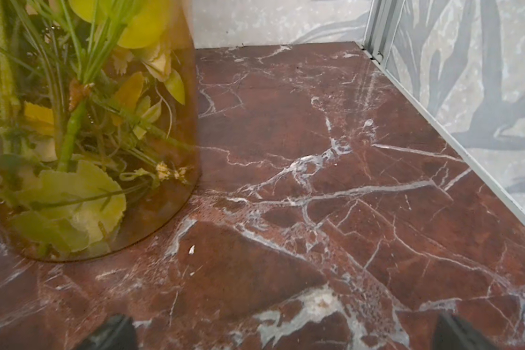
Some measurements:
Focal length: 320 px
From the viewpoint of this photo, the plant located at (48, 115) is one hundred thirty-nine millimetres away.
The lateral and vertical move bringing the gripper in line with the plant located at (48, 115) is one hundred four millimetres to the left and thirty-seven millimetres up.
